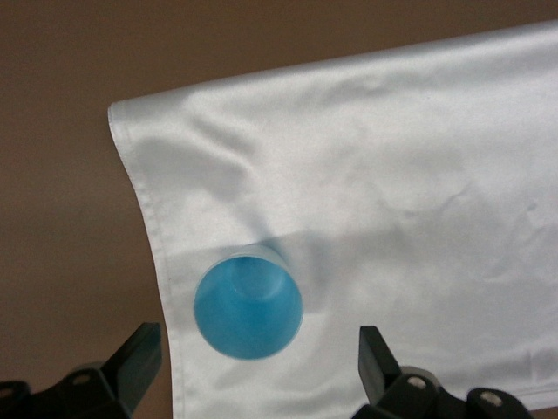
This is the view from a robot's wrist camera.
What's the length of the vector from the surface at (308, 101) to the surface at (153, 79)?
about 13.5 cm
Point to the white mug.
not in view
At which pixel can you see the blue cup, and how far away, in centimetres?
(248, 304), 31.0 cm
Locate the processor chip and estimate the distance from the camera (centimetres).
not in view
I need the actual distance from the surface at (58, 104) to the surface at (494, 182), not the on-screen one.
about 39.5 cm
